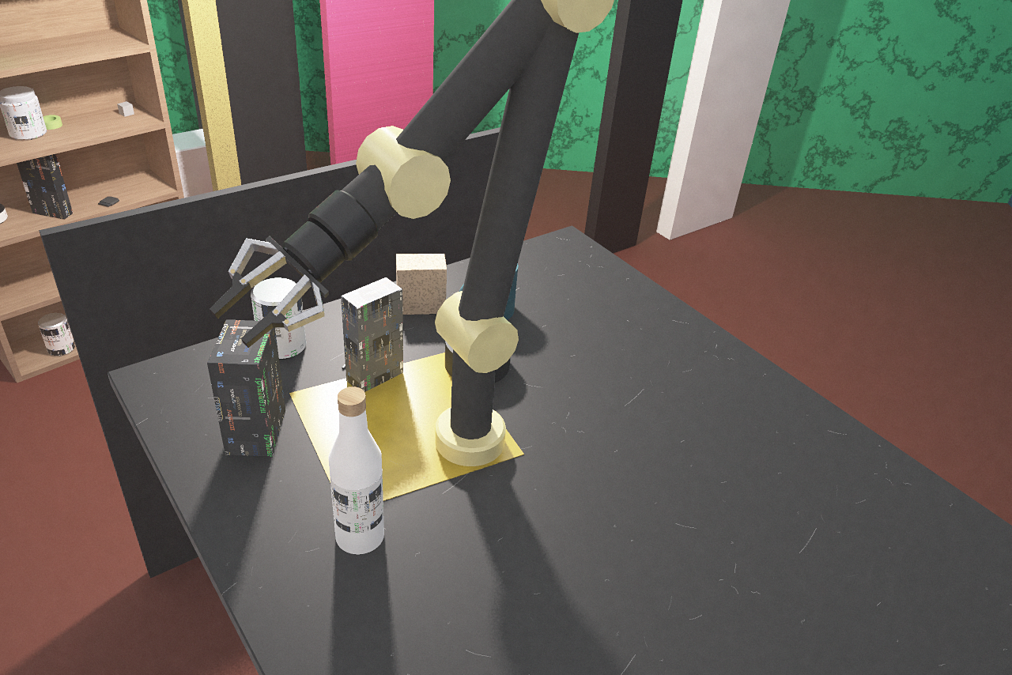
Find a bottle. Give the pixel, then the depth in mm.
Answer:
[356,477], 908 mm

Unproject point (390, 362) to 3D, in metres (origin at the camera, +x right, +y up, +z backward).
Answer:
(-0.175, -0.038, -1.232)

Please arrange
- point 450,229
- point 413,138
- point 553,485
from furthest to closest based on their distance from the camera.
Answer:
1. point 450,229
2. point 553,485
3. point 413,138

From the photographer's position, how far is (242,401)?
3.433ft

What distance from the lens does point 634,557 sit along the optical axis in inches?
39.91

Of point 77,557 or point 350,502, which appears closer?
point 350,502

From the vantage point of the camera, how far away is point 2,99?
2.03 m

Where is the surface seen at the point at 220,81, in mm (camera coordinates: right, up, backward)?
(-815, 732, -2312)

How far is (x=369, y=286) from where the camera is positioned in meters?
1.17

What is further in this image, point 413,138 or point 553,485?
point 553,485

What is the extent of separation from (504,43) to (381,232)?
91.8 centimetres

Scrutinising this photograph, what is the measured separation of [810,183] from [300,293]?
3311 millimetres

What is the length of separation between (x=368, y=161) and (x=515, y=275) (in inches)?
20.01

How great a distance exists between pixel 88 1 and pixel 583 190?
2006 mm

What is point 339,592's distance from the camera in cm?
94.5

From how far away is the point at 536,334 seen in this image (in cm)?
137.1

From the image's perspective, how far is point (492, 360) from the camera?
3.341 ft

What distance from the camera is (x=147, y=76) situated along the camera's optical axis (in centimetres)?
219.8
